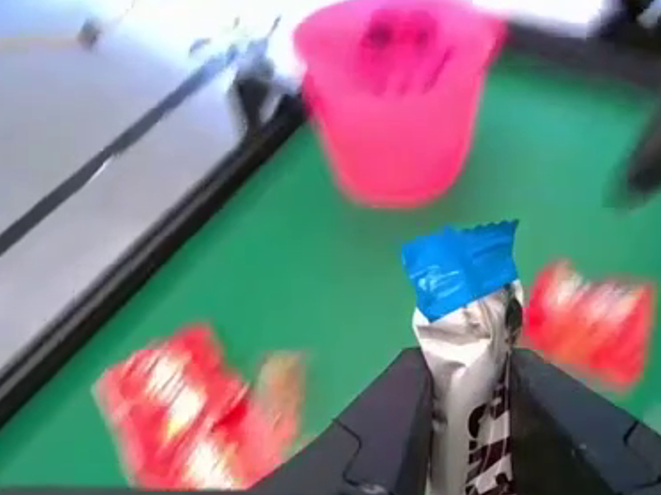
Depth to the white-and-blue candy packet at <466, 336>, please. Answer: 9.2cm
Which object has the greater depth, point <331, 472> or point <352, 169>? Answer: point <352, 169>
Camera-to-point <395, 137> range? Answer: 40.2cm
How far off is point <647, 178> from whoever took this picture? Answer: 12.2cm
